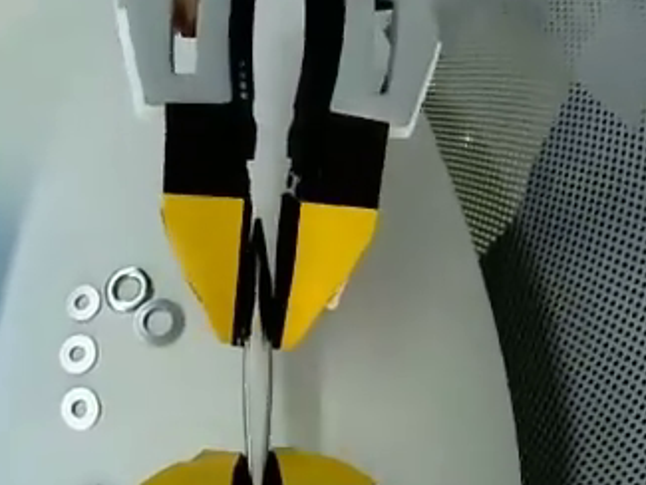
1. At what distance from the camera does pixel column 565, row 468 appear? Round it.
14 centimeters
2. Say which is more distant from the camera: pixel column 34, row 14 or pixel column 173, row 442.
Pixel column 34, row 14
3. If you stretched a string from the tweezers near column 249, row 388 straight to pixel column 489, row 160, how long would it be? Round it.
16 centimeters
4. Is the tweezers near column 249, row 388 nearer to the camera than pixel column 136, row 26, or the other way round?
Pixel column 136, row 26
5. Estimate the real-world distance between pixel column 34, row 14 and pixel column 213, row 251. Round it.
36 centimeters
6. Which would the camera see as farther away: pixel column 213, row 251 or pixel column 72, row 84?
Pixel column 72, row 84
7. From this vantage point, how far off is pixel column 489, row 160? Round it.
21 centimeters
